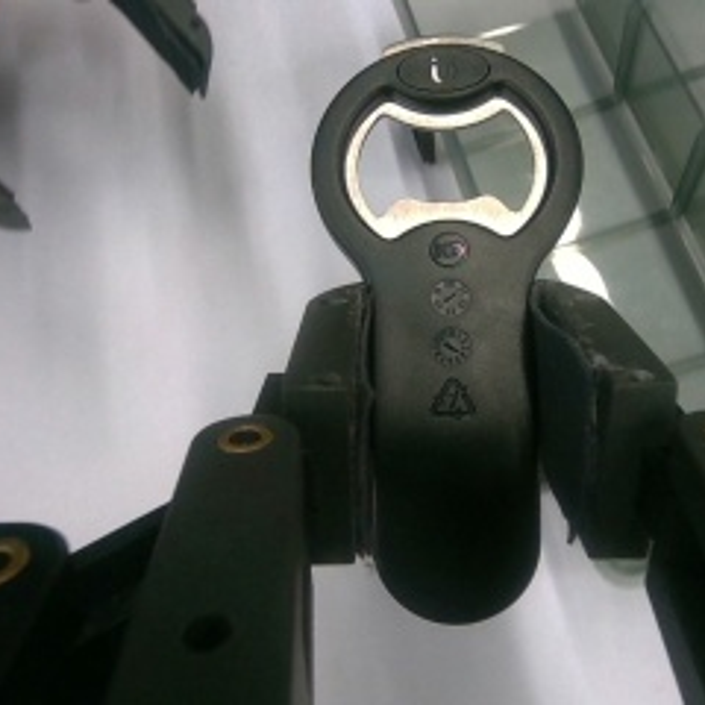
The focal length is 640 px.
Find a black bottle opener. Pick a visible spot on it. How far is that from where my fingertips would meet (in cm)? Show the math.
Where the fingertips would meet: pixel (454, 389), depth ≈ 11.2 cm
Black bottle opener: pixel (445, 257), depth ≈ 9.1 cm
Ahead = object depth - fingertip depth = 9.1 - 11.2 = -2.1 cm
Right of the fingertips ≈ -0.3 cm
Down from the fingertips ≈ -2.0 cm
Straight-line distance = sqrt(ahead^2 + right^2 + down^2) = sqrt((-2.1)^2 + (-0.3)^2 + (-2.0)^2) = 2.9 cm
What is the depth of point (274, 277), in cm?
22.4
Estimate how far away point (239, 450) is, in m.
0.069
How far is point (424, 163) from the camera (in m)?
0.229
